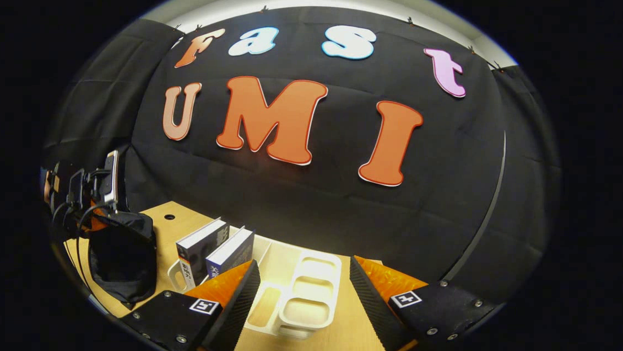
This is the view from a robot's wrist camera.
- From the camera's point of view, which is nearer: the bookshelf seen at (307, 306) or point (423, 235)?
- the bookshelf seen at (307, 306)
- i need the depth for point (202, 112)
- 587 mm
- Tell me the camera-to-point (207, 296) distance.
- 69 mm
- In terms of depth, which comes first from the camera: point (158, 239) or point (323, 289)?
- point (323, 289)
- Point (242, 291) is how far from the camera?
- 85 mm
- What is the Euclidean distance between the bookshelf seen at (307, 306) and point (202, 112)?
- 809 mm
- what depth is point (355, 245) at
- 644 mm
